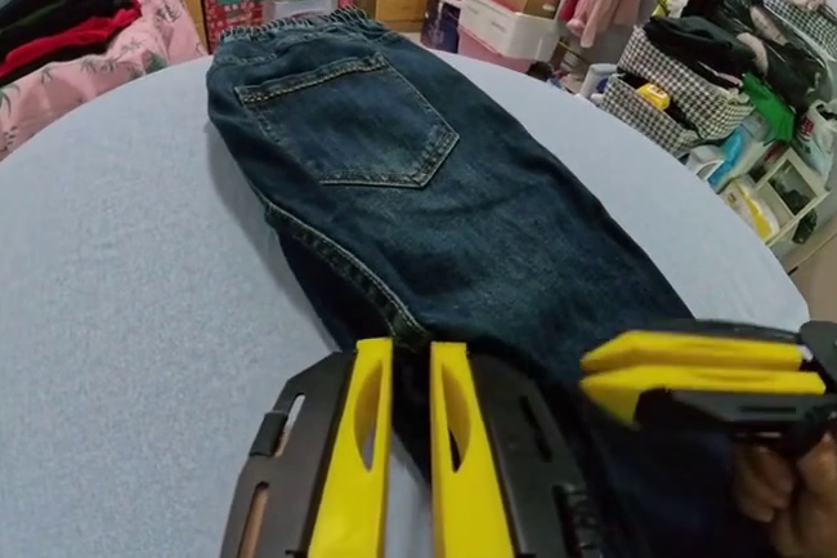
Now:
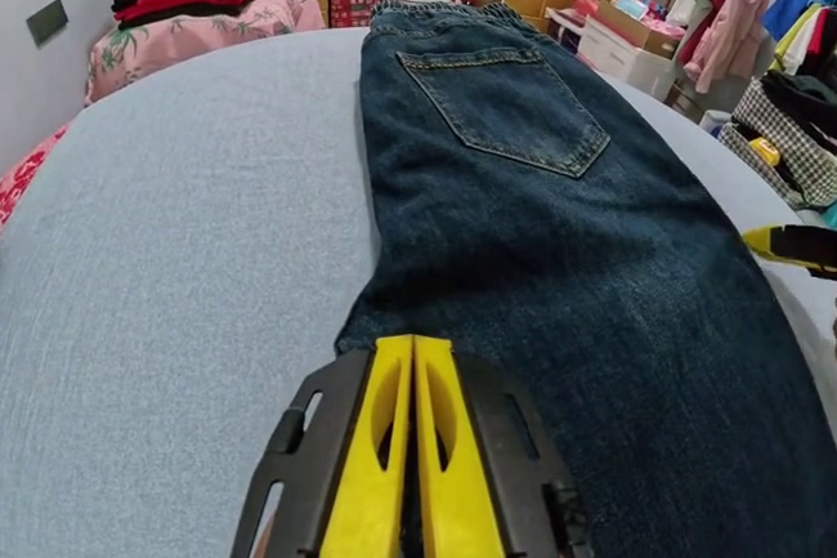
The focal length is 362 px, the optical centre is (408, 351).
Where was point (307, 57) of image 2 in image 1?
[159, 102]
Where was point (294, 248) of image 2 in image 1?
[158, 325]
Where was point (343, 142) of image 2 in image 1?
[193, 197]
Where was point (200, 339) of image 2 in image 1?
[96, 432]
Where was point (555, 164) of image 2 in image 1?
[398, 178]
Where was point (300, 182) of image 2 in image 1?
[157, 252]
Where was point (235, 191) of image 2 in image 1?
[100, 274]
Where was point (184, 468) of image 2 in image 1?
[113, 550]
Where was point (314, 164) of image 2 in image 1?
[168, 228]
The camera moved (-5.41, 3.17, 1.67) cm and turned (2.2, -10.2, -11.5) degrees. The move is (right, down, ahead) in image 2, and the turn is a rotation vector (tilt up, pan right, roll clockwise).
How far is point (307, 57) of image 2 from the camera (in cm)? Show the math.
Match in image 1: (159, 102)
Lens distortion: too large to triangulate
Depth ≈ 38.5 cm
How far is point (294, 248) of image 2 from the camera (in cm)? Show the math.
Match in image 1: (158, 325)
Lens distortion: too large to triangulate
Depth ≈ 24.6 cm
